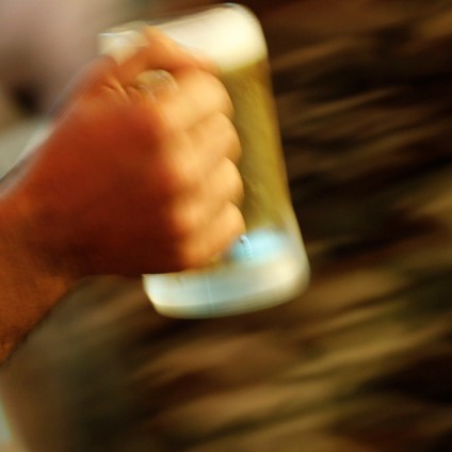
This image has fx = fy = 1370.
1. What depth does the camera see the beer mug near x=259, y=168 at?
Close to 69.3 cm.
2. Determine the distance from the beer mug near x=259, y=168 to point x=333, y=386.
About 26.8 cm, straight-line.
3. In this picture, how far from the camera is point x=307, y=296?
It's 88.8 cm away.
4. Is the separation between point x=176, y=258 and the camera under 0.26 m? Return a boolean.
False
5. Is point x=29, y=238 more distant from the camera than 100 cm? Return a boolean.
False
